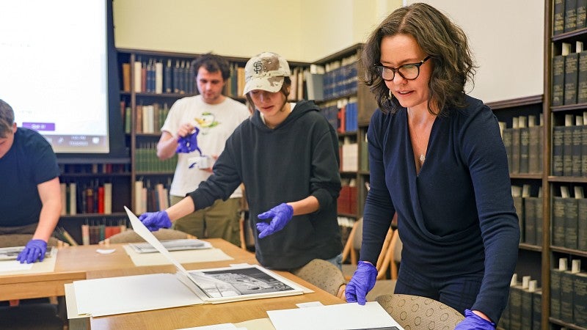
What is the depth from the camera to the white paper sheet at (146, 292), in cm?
148.0
